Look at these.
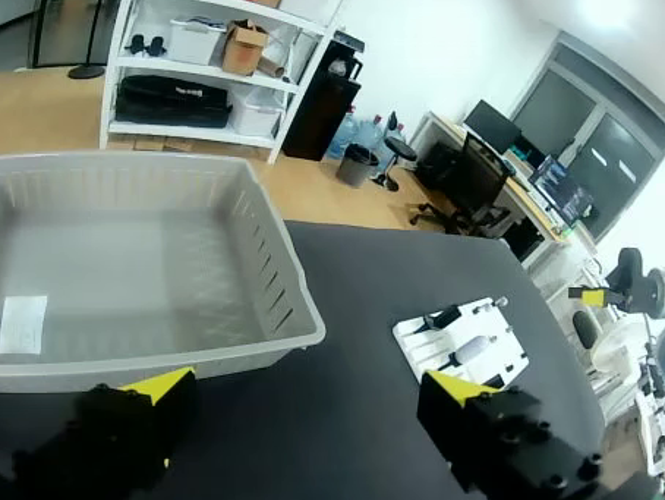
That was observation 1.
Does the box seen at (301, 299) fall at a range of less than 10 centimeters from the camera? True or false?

false

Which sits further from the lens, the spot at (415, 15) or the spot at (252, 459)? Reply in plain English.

The spot at (415, 15) is further away.

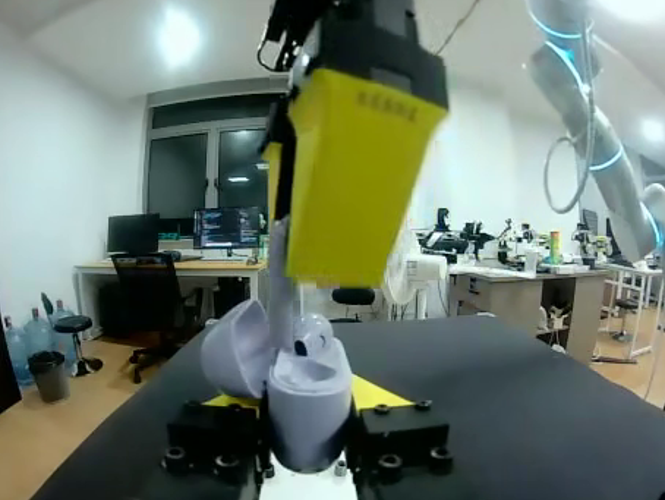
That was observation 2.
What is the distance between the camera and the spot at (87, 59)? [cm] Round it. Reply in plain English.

Roughly 158 centimeters.

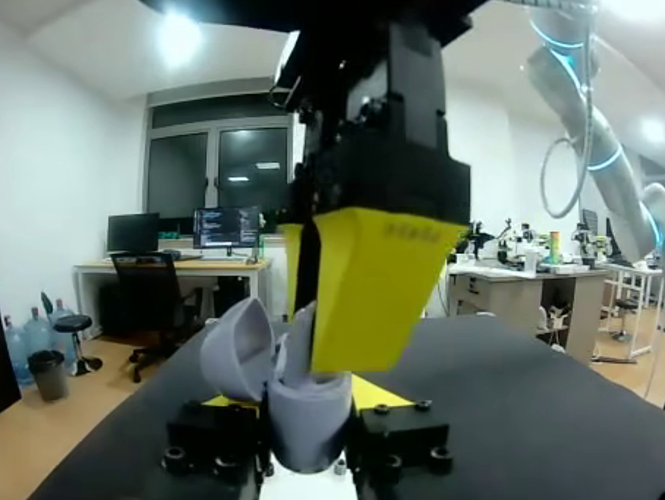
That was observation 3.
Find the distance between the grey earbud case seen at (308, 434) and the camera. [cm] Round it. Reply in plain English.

I'd say 8 centimeters.

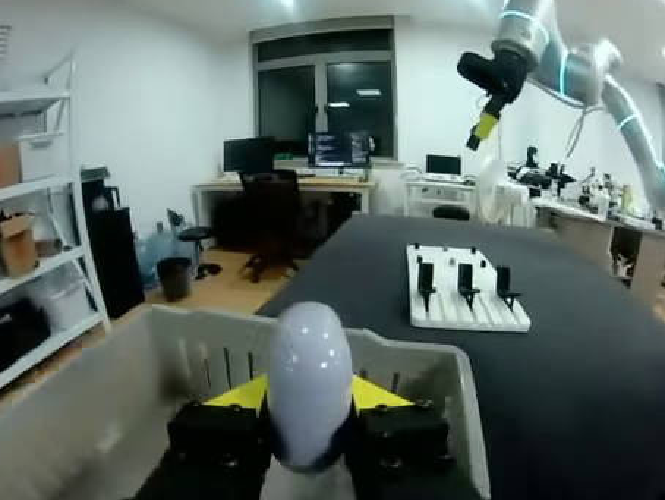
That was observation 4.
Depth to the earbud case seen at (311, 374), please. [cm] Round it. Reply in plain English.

Looks like 8 centimeters.

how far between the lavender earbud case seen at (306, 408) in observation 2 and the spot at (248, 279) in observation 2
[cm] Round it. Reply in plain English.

About 211 centimeters, straight-line.

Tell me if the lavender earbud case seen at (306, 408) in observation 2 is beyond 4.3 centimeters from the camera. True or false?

true

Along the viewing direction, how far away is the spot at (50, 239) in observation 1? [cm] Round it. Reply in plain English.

Depth: 23 centimeters.

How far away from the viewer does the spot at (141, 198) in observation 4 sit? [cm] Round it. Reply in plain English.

It's roughly 213 centimeters from the lens.

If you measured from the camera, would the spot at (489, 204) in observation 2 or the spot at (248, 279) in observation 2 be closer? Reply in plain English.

The spot at (248, 279) in observation 2 is in front.

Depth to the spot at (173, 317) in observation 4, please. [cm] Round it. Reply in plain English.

I'd say 21 centimeters.

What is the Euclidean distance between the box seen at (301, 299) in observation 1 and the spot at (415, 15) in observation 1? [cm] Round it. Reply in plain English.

About 262 centimeters apart.

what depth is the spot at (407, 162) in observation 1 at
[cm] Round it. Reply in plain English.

318 centimeters or so.

